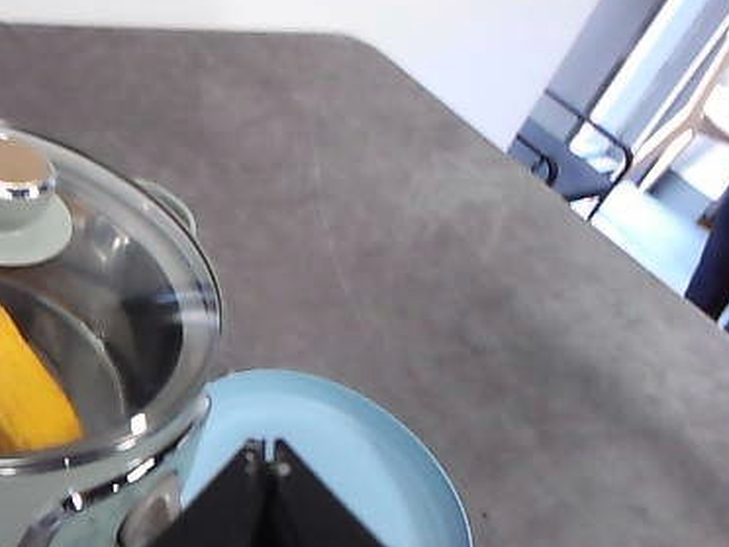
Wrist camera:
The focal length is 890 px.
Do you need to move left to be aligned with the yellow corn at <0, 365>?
Yes

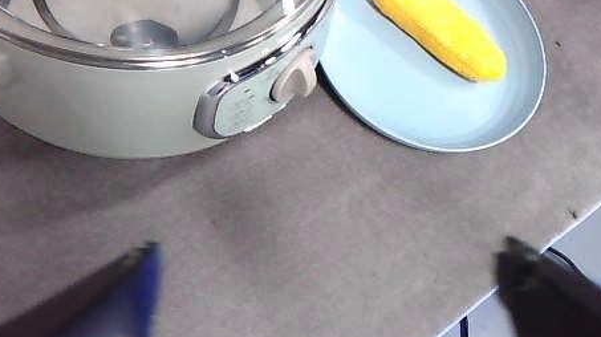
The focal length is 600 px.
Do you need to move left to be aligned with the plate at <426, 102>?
No

